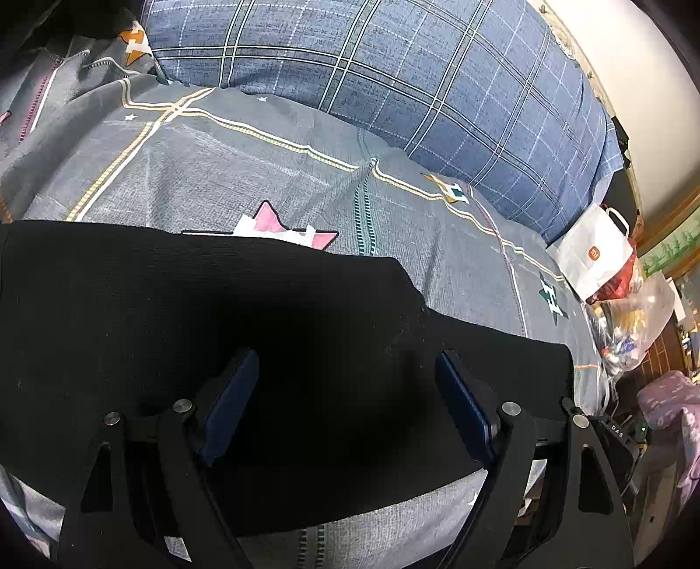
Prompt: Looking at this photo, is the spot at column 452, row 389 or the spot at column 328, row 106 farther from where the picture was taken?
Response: The spot at column 328, row 106.

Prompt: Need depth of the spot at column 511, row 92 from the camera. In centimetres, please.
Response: Approx. 31.7 cm.

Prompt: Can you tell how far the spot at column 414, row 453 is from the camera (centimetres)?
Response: Approx. 14.4 cm.

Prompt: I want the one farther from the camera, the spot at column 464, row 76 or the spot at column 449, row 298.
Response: The spot at column 464, row 76.

